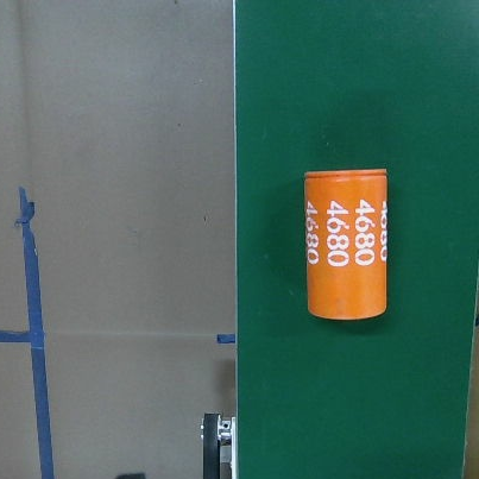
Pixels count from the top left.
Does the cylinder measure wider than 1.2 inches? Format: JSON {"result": true}
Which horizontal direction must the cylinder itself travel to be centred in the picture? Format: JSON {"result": "left"}
